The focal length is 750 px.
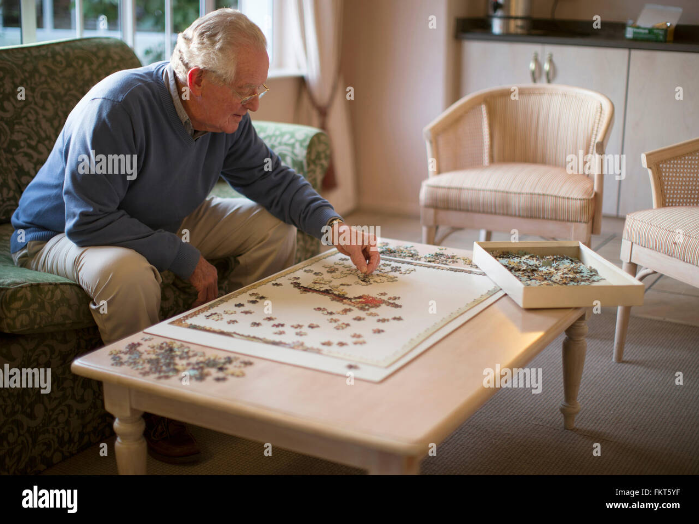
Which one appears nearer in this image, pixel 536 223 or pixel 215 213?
pixel 215 213

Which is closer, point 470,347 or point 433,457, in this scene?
point 470,347

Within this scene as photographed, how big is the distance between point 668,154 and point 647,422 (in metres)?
0.95

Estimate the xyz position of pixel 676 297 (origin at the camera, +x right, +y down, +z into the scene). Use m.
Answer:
(1.38, 0.15, 3.15)

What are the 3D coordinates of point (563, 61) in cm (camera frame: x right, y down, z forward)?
(114, -107, 397)

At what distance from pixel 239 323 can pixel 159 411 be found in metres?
0.30

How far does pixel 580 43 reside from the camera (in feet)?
12.8

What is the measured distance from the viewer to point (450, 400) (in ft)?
4.26

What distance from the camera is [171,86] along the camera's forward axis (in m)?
1.97

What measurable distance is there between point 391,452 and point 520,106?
96.5 inches

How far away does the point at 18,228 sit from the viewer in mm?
2125

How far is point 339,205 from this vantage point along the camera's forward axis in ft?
14.5

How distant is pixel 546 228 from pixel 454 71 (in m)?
1.73

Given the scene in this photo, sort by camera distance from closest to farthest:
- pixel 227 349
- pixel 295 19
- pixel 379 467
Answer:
1. pixel 379 467
2. pixel 227 349
3. pixel 295 19

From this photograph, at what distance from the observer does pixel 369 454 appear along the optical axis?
1212mm

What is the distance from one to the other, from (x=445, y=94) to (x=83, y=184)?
2780 mm

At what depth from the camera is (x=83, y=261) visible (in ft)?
6.01

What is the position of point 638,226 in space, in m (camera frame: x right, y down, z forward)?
(0.93, -0.11, 2.39)

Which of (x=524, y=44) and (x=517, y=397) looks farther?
(x=524, y=44)

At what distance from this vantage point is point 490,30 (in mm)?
4233

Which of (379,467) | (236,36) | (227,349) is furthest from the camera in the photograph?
(236,36)

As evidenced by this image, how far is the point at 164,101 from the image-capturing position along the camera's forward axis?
1.96m

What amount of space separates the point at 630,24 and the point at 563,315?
280 centimetres
